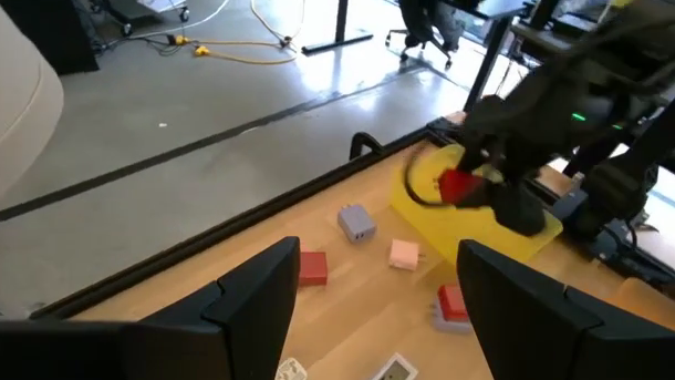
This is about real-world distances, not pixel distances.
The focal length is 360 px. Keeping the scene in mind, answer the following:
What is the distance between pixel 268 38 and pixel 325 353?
3.04 metres

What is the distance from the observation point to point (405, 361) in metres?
0.43

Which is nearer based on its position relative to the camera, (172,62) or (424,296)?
(424,296)

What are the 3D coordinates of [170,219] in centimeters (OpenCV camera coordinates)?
(-75.1, 13.5, 162.2)

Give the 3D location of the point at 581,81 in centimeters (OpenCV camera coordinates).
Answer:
(19.0, -8.4, 27.3)

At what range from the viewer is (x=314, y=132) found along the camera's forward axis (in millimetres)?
2203

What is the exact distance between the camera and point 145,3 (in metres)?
2.89

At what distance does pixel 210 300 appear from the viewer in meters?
0.07

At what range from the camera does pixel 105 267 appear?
1.42 metres

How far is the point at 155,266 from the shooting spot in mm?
518

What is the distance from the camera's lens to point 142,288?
0.50 m

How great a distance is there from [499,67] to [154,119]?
213.2cm

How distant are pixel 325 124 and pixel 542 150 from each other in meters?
1.98

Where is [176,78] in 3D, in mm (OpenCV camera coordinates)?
(-1104, -767, 2464)

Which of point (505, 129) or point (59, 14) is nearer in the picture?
point (505, 129)

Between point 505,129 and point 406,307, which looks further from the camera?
point 406,307

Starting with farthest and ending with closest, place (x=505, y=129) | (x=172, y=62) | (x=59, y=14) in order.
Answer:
(x=172, y=62)
(x=59, y=14)
(x=505, y=129)

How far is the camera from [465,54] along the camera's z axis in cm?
324.3

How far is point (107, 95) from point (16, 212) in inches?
37.59

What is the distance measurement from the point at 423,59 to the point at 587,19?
215.8 centimetres

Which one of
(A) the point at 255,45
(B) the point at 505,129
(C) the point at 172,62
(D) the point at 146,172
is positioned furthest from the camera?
(A) the point at 255,45

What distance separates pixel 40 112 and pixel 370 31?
352.9 cm

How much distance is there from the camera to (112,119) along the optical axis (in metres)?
2.09
